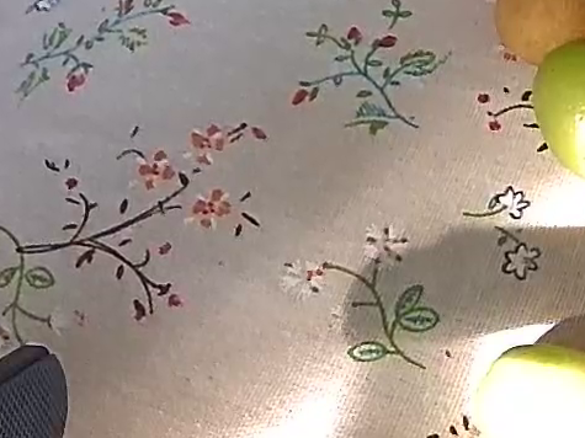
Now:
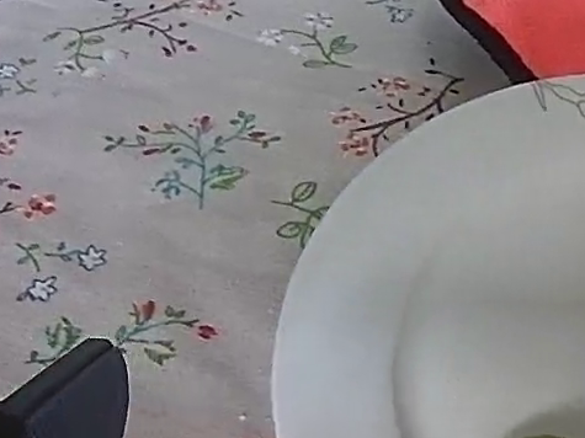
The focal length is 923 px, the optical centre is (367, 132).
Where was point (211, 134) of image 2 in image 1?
out of view
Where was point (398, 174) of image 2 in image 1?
out of view
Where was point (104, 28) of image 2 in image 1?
out of view
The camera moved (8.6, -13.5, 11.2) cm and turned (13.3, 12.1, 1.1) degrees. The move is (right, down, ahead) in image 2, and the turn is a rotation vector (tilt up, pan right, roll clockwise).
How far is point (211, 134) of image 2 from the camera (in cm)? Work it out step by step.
In image 1: out of view, so can't triangulate
Depth by eye ≈ 31.3 cm
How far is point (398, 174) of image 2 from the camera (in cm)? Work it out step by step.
In image 1: out of view, so can't triangulate
Depth by eye ≈ 27.1 cm
